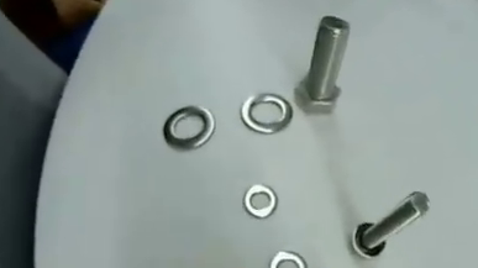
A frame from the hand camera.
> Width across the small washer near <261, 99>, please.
1.4 inches
